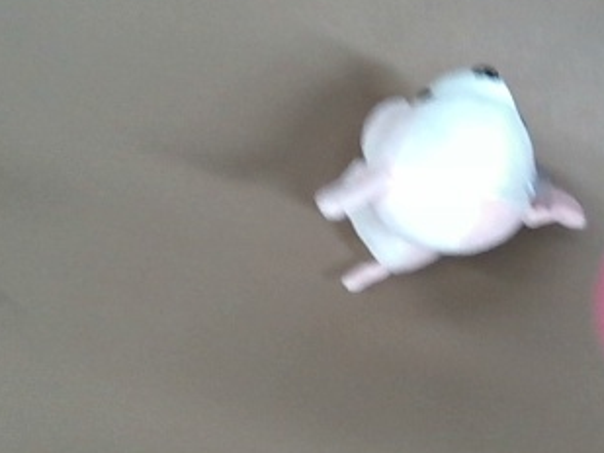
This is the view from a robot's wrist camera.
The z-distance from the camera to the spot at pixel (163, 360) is 59.8 centimeters.
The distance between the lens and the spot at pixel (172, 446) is 61.6 centimeters.
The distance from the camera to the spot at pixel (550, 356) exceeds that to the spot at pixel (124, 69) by 8.9 centimeters.
